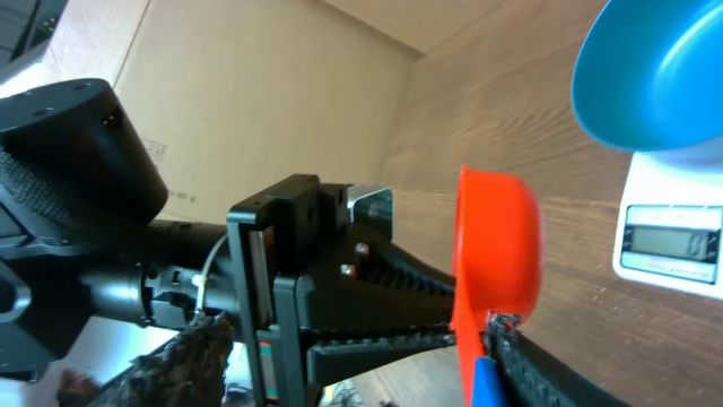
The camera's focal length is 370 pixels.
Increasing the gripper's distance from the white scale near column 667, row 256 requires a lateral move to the left.
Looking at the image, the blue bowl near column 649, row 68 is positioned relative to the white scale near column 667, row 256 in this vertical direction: up.
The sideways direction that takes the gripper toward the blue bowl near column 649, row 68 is right.
